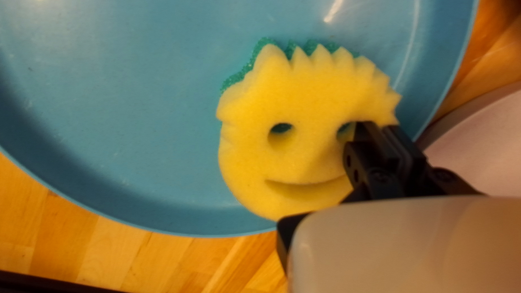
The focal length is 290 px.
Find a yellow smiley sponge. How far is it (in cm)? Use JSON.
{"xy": [294, 100], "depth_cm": 13.6}
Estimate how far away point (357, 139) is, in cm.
14.9
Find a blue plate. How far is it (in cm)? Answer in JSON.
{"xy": [116, 65], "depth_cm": 15.3}
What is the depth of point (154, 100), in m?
0.17
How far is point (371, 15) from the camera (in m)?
0.15
